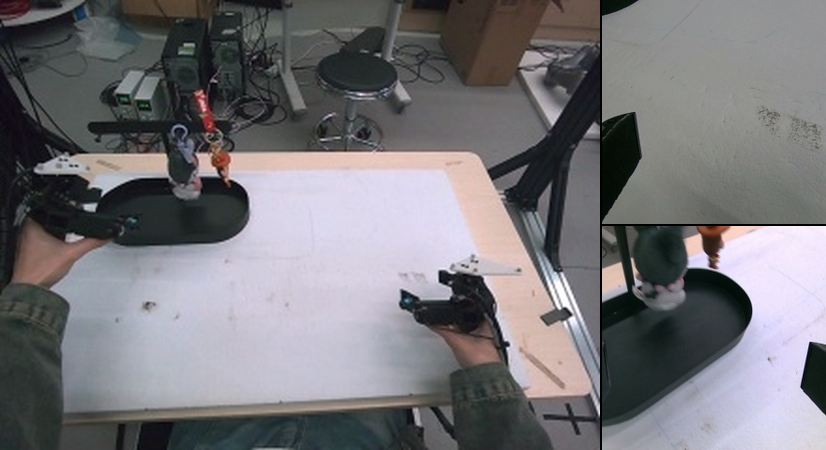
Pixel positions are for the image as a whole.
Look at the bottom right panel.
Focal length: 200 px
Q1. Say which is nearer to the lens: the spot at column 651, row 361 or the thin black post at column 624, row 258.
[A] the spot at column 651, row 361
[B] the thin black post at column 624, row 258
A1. B

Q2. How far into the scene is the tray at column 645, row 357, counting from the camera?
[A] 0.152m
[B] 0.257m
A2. B

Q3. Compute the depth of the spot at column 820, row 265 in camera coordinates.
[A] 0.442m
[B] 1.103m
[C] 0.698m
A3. A

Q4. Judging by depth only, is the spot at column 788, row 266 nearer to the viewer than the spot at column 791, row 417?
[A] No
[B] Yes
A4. A

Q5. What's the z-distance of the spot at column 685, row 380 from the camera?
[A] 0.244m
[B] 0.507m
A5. A

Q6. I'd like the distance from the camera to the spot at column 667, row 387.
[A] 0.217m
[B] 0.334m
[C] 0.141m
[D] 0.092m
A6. A

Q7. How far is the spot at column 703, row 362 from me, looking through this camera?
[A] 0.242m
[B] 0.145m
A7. A

